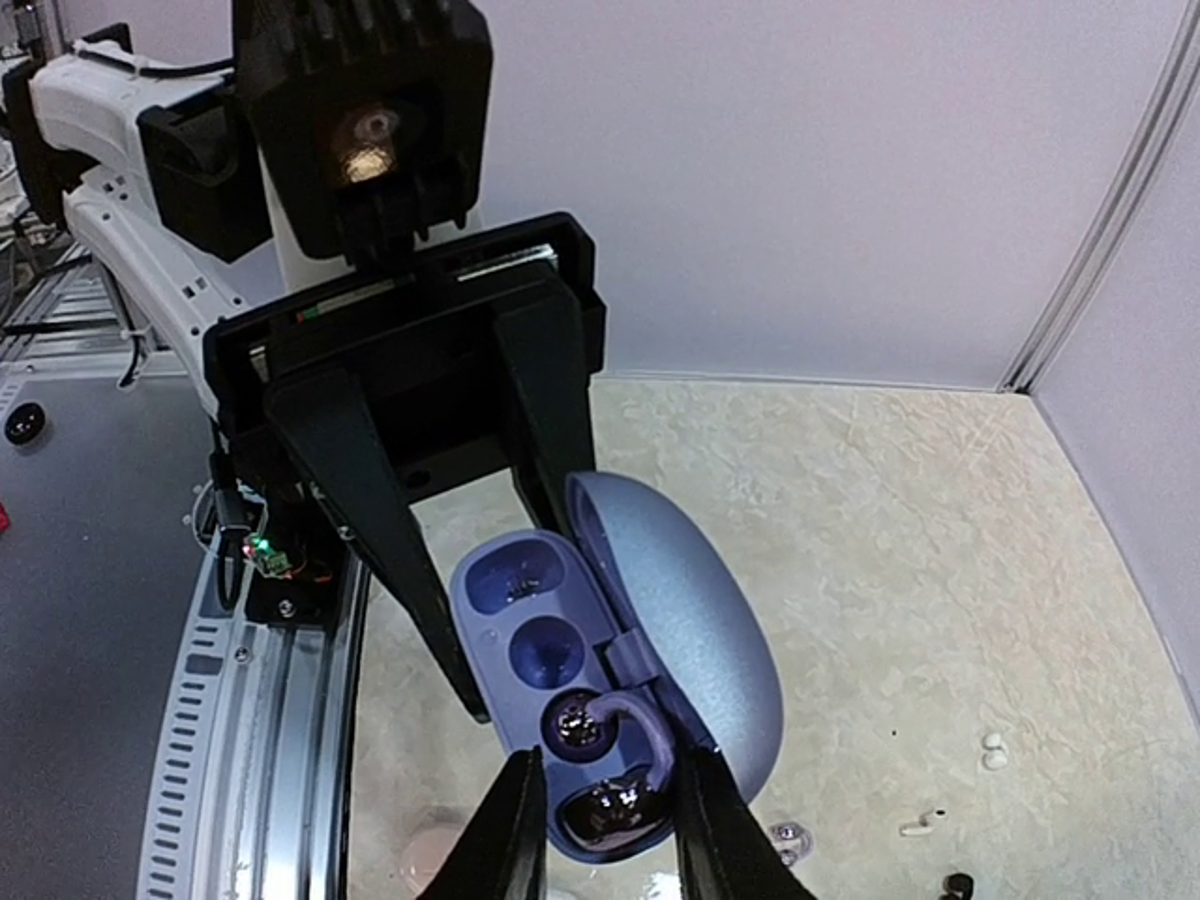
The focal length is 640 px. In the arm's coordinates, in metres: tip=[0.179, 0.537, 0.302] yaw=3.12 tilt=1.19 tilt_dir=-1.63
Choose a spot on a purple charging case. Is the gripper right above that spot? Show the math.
Purple charging case: pixel (634, 608)
Spot straight below the gripper: (610, 776)
Gap right in the picture ≈ 0.002 m
Gap up in the picture ≈ 0.020 m
Picture right, in the arm's axes = (cos(yaw), sin(yaw)) = (cos(3.12), sin(3.12)) = (-1.000, 0.022)
Picture up, in the arm's axes = (-sin(yaw), cos(yaw)) = (-0.022, -1.000)
Move = gap right × picture right + gap up × picture up = 0.002 × (-1.000, 0.022) + 0.020 × (-0.022, -1.000) = (-0.002, -0.020) m
New position = tip + move = (0.179, 0.537) + (-0.002, -0.020) = (0.177, 0.517) m
Length of the move = √((-0.002)² + (-0.020)²) = 0.02010 m
Lined up (within 0.02 m)? 0.02010 ≥ 0.02, so no
